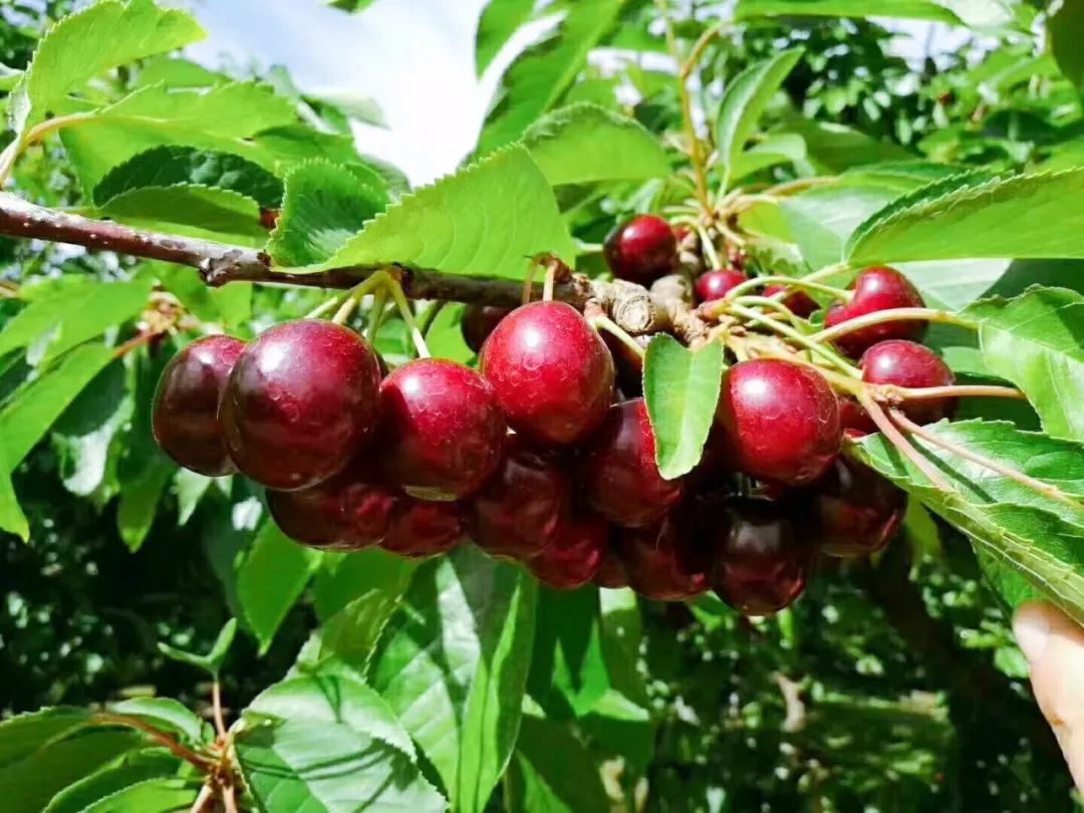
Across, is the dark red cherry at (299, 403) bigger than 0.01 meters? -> Yes
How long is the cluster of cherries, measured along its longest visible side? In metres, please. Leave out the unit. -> 0.129
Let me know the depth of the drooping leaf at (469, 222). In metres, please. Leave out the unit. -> 0.247
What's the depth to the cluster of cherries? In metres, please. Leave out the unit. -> 0.250
